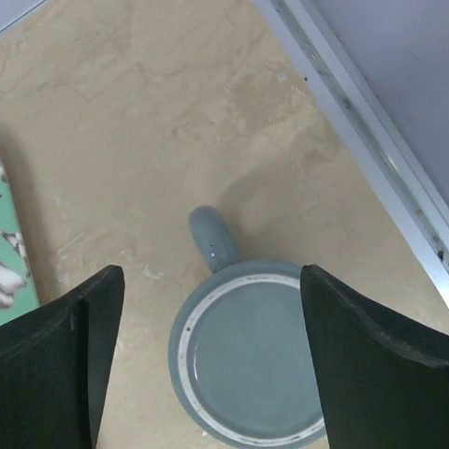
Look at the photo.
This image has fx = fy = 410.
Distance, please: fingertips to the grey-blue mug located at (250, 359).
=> The gap is 3.3 inches.
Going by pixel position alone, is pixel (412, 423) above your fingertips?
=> No.
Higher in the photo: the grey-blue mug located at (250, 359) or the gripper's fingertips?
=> In the photo, the gripper's fingertips appear higher than the grey-blue mug located at (250, 359).
